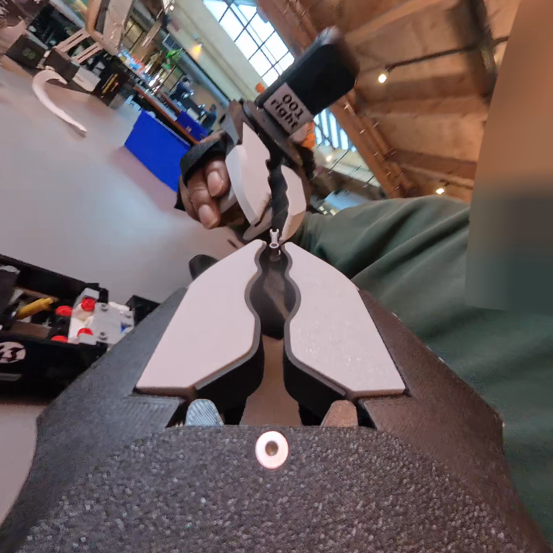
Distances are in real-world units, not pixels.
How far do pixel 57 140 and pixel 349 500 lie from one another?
20.35 inches

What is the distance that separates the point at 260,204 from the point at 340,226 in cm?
30.5

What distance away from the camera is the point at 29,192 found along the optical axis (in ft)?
0.808

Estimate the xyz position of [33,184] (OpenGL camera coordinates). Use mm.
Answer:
(-236, 90, -259)

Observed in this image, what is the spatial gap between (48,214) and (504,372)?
41.6cm

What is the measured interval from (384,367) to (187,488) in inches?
1.96

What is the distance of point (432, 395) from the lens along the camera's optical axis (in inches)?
2.51

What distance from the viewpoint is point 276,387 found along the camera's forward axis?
314 mm

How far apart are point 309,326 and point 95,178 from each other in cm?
42.5

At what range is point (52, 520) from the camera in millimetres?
42

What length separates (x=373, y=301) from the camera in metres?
0.090

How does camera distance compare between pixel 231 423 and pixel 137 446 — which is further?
pixel 231 423

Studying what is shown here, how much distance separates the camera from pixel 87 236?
26.1 cm

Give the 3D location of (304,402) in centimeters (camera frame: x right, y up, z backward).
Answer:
(0.8, -3.4, -7.5)

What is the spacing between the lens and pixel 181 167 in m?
0.205

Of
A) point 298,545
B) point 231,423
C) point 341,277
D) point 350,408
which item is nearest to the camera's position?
point 298,545

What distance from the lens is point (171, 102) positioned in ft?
9.959

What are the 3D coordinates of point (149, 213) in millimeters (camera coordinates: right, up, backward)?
(-203, 103, -428)

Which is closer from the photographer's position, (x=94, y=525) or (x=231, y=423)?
(x=94, y=525)

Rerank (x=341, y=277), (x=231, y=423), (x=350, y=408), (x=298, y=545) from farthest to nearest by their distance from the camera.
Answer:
(x=231, y=423), (x=341, y=277), (x=350, y=408), (x=298, y=545)

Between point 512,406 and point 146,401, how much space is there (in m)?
0.263

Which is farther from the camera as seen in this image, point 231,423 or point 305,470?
point 231,423

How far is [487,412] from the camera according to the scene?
6.0cm
